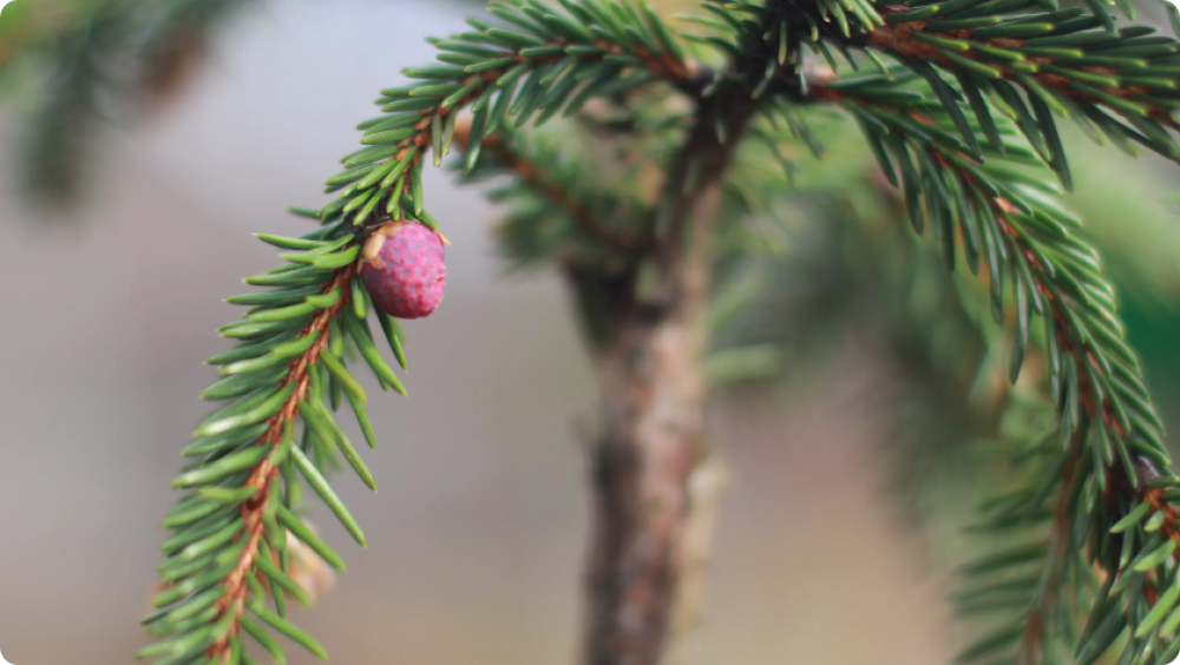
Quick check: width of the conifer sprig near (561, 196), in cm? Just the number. 2.3
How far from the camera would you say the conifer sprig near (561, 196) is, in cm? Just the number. 17.8
